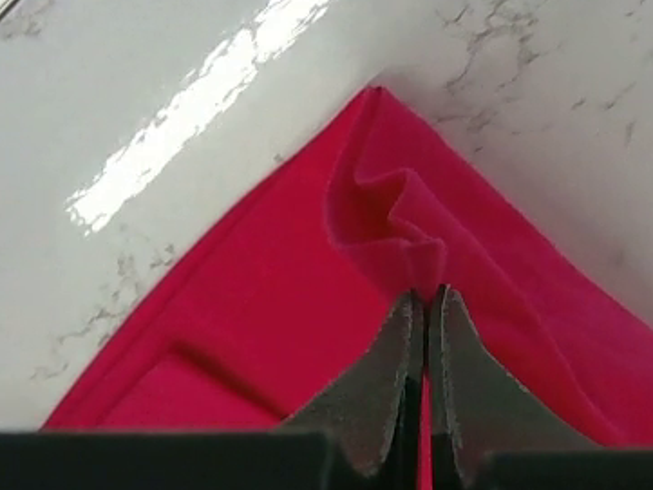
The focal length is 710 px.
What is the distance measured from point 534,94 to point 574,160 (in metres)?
0.028

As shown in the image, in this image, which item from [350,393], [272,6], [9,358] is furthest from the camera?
[9,358]

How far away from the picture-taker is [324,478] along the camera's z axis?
0.037 m

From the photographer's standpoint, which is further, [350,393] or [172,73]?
[172,73]

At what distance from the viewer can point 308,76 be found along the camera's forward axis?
238 millimetres

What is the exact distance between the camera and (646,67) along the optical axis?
8.99 inches

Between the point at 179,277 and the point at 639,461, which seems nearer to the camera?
the point at 639,461

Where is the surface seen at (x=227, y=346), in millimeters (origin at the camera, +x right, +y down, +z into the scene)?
(-36, 37, 273)

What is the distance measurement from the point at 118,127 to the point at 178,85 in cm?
2.5

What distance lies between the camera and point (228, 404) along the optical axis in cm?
27.7

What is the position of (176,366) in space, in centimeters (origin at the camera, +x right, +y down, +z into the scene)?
(-5.5, 4.5, 27.5)

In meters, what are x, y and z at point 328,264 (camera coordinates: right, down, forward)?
(0.001, 0.007, 0.260)

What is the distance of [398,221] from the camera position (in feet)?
0.601

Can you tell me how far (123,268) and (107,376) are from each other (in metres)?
0.044

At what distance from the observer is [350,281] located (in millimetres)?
261

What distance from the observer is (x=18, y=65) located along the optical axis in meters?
0.244

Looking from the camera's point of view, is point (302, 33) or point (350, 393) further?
point (302, 33)

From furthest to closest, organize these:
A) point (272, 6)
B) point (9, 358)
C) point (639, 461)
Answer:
point (9, 358) → point (272, 6) → point (639, 461)

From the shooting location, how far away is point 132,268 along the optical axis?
26.7cm

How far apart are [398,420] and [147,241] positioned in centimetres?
19.2

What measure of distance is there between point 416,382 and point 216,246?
170mm

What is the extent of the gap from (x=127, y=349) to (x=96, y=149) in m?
0.075

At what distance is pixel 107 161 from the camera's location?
25.4 centimetres
